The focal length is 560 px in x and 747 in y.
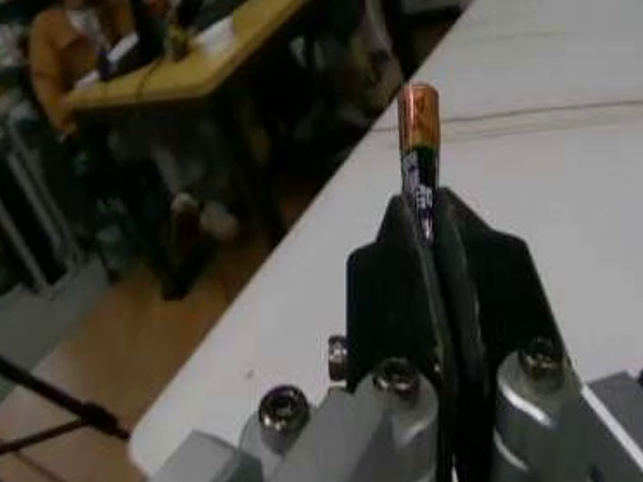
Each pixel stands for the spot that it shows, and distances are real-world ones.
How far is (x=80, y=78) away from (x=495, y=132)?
5.735ft

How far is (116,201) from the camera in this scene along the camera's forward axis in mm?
2109

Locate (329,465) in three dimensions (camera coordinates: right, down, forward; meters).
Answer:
(0.001, 0.021, 0.072)

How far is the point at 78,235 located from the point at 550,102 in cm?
257.9

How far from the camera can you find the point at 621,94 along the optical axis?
50.1 centimetres

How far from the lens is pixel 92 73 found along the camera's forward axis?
6.379 ft

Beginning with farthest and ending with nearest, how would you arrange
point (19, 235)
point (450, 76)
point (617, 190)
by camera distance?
point (19, 235), point (450, 76), point (617, 190)

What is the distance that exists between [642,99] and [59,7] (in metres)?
1.96

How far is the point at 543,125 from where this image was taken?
0.53 meters

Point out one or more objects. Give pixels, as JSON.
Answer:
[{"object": "small copper-topped black battery", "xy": [417, 159]}]

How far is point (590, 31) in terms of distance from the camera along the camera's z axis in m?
0.60

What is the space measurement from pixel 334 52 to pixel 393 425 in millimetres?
2275

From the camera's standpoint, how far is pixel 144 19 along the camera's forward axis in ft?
5.11

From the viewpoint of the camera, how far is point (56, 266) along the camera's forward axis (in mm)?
2722

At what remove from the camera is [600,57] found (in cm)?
55.7

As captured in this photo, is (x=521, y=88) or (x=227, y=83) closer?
(x=521, y=88)

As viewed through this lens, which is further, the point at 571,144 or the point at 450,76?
the point at 450,76

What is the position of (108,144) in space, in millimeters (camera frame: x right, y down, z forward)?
(-747, -257, 2024)
